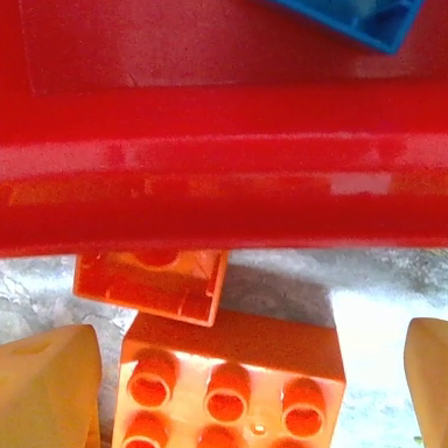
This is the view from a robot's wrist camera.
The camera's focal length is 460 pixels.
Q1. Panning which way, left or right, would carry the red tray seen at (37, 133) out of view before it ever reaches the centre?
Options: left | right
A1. right

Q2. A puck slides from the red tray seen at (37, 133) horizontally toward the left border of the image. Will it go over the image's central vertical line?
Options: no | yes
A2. no

